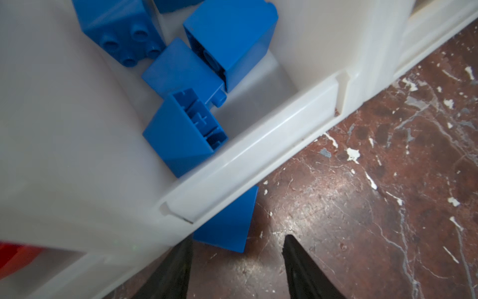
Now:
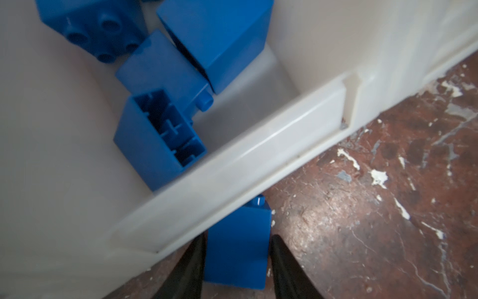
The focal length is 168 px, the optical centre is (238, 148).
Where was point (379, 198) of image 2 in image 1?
[352, 171]
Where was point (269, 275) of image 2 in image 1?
[261, 237]
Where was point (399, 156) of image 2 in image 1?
[369, 137]
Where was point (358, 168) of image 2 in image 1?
[336, 146]
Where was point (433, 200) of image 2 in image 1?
[395, 174]
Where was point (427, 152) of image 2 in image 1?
[390, 135]
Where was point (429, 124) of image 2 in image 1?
[393, 112]
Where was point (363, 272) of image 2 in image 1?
[339, 234]
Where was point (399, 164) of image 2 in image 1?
[369, 144]
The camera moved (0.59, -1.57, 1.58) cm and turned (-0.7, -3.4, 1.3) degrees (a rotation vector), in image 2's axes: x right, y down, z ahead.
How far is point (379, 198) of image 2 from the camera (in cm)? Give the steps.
Same point in image 1: (352, 171)
Lens distortion: small
Corrected for the turn = (352, 171) rotated by (0.7, 3.4, -1.3) degrees = (367, 167)
Shift in y = 167 - 198 = -31 px
Pixels from centre = 167 - 148 = 19 px
Depth = (focal length · move down - pixels from centre · move ahead) / shift = (168 · (-1.57) - 19 · 1.58) / (-31) = (-263.76 - 30.02) / (-31) = -293.78 / (-31) = 9.5 cm
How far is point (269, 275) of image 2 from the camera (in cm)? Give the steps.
Same point in image 1: (261, 237)
Lens distortion: small, but non-square pixels can throw off triangulation
Depth by eye ≈ 10.1 cm
